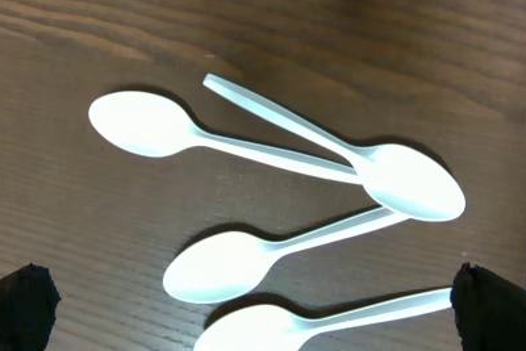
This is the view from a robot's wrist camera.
To center the white plastic spoon near 253,341 on the tool axis, the gripper moves 0.3 centimeters right and 14.1 centimeters down.
The forward offset of the white plastic spoon near 253,341 from the gripper's fingertips along the approach axis is 9.9 centimeters.
